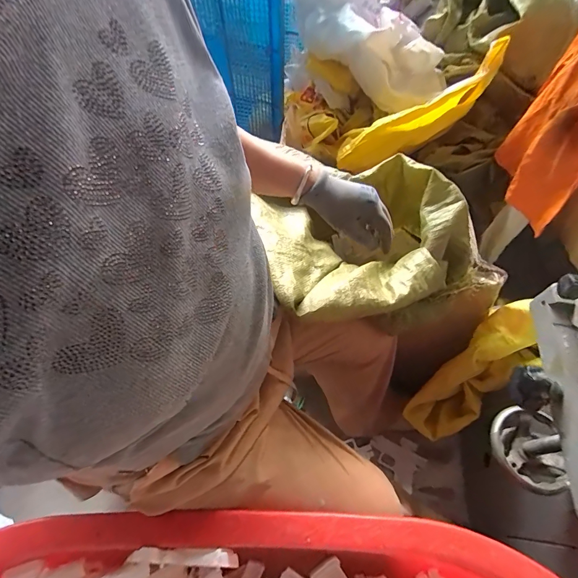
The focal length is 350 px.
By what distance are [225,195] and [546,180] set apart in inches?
33.56

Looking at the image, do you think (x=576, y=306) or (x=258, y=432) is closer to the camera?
(x=576, y=306)

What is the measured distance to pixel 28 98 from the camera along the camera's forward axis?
5.94 inches

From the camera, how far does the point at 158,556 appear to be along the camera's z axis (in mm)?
407

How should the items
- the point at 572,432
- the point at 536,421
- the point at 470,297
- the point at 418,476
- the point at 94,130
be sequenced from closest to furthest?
the point at 94,130
the point at 572,432
the point at 536,421
the point at 470,297
the point at 418,476

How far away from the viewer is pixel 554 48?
0.926 metres

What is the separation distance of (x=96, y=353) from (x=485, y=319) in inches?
29.29

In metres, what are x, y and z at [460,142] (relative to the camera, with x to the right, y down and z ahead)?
(0.505, -0.432, 1.037)

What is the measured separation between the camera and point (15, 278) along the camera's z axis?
0.153 metres

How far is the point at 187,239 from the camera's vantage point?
9.24 inches

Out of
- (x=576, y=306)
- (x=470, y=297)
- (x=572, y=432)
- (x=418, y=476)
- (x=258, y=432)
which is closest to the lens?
(x=572, y=432)

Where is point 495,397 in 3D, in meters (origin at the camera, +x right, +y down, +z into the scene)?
(0.465, 0.245, 0.792)

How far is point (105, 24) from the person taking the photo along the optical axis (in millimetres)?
185

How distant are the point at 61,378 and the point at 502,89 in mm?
1253

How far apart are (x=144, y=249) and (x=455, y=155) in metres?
1.056

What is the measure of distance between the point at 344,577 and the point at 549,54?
50.41 inches

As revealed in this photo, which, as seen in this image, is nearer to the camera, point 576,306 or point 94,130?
point 94,130

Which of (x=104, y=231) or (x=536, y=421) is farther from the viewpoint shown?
(x=536, y=421)

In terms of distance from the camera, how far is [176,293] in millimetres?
231

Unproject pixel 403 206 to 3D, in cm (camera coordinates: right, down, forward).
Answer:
(22.5, -16.3, 69.3)

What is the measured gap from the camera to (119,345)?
0.669 feet

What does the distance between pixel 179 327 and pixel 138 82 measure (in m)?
0.148

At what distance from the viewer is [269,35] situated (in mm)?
937
